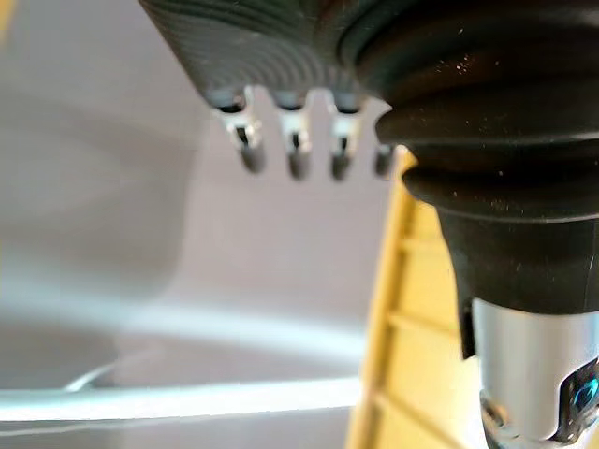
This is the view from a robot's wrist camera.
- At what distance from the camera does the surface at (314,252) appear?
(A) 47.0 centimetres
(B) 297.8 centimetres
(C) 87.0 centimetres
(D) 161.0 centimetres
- (C)
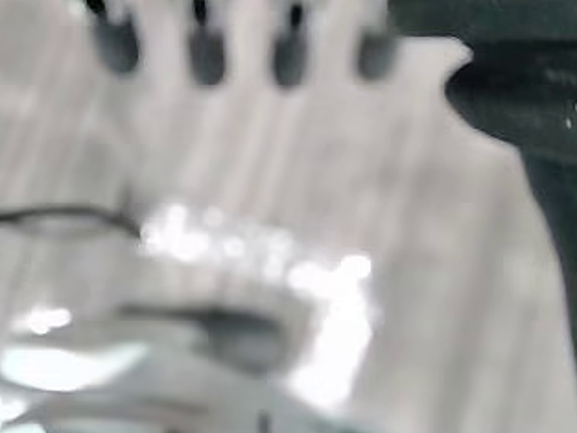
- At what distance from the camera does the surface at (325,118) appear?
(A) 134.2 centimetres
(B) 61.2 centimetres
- (B)
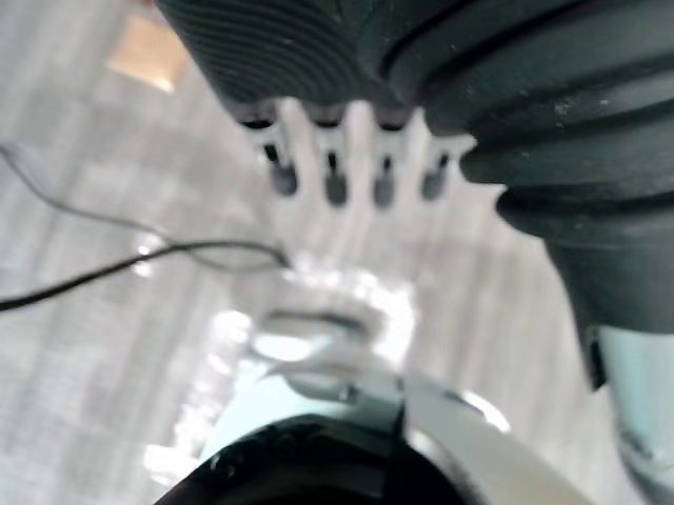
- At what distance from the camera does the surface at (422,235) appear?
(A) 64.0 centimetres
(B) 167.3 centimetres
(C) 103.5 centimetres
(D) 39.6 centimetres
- (A)
